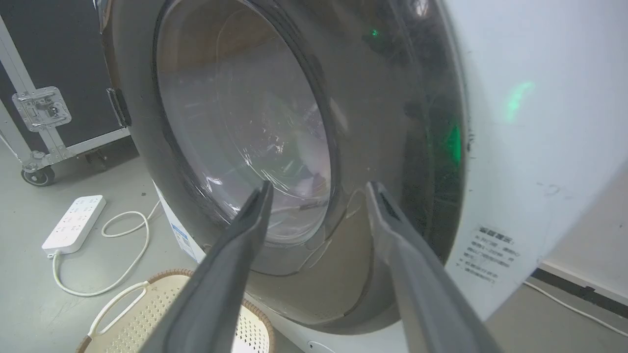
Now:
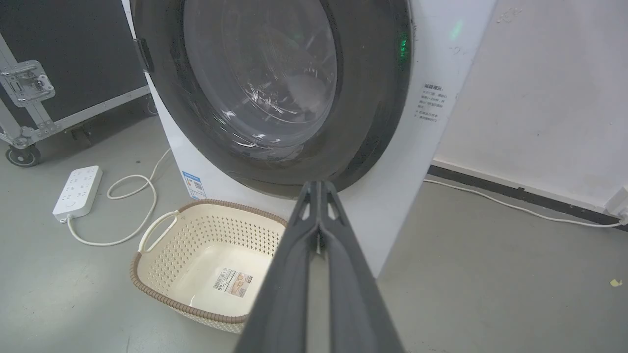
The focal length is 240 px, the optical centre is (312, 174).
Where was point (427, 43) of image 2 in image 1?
[492, 167]
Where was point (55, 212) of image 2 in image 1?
[44, 245]
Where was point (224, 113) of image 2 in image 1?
[208, 179]
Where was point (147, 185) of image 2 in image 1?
[143, 225]
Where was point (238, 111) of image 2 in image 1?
[228, 178]
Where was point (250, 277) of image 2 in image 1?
out of view
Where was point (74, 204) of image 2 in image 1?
[65, 239]
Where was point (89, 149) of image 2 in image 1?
[102, 173]
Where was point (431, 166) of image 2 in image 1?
hidden
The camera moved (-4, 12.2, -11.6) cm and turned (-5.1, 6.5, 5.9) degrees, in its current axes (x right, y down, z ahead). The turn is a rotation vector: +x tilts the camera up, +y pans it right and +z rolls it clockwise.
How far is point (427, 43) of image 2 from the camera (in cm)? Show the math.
Match in image 1: (492, 167)
Lens distortion: small
Corrected for the turn = (492, 167) rotated by (5.1, -6.5, -5.9) degrees = (452, 131)
Shift in y = 131 - 43 = 88 px
Pixels from centre = 131 - 174 = -43 px
Depth = (focal length * move down - pixels from centre * move ahead) / shift = (240 * 12.2 - (-43) * (-11.6)) / 88 = (2928 - 498.8) / 88 = 2429.2 / 88 = 27.6 cm
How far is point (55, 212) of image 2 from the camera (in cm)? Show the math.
Match in image 1: (44, 245)
Lens distortion: too large to triangulate
Depth: about 69.9 cm
